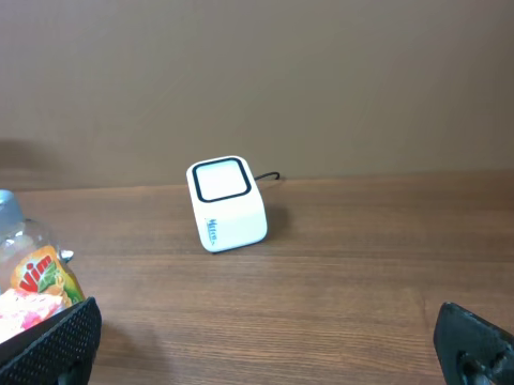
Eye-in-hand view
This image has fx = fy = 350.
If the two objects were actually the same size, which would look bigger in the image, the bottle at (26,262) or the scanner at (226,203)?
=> The bottle.
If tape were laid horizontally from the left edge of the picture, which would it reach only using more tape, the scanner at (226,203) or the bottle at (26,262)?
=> The scanner.
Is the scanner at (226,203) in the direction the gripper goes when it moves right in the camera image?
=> No.
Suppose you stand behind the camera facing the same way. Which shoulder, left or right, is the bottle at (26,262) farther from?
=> Right.
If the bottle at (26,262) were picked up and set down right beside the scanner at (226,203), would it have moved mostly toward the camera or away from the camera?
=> Away from the camera.
